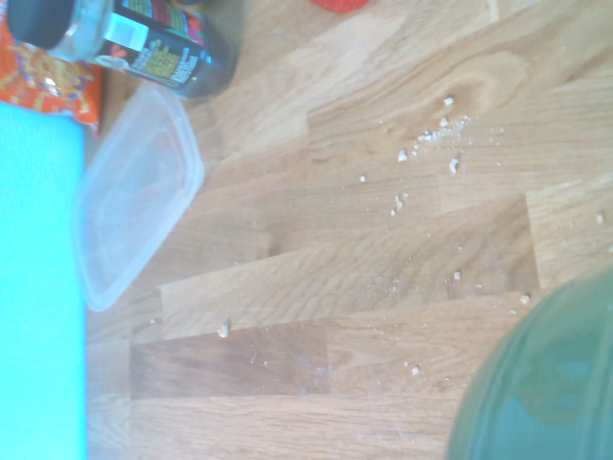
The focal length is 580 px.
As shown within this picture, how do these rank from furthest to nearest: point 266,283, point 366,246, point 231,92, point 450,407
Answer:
1. point 231,92
2. point 266,283
3. point 366,246
4. point 450,407

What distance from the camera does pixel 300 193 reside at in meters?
0.426

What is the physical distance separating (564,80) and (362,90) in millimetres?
134

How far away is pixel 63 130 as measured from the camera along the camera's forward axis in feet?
2.223

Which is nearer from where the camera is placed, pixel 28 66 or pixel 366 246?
pixel 366 246

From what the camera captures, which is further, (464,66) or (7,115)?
(7,115)

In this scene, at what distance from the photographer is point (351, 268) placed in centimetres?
38.6

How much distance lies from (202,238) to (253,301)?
0.286ft

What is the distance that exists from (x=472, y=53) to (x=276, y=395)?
266 mm

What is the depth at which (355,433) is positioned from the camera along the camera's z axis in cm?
37.0

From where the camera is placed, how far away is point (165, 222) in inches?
20.84

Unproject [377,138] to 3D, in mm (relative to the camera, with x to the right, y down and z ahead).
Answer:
(47, -61, 381)

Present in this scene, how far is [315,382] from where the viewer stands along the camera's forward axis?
0.398 metres

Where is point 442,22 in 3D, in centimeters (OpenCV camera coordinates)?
(8.3, -12.7, 35.6)

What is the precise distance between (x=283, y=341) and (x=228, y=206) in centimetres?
12.8

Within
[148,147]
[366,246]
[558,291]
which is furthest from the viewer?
[148,147]

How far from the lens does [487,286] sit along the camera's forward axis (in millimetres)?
319

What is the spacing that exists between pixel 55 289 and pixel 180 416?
0.229 metres

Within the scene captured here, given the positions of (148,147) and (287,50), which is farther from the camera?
(148,147)

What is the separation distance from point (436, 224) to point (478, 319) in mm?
60

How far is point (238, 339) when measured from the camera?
0.459 meters

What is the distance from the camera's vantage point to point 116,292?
589 millimetres

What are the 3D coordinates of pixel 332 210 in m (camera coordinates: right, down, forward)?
(0.018, -0.015, 0.402)
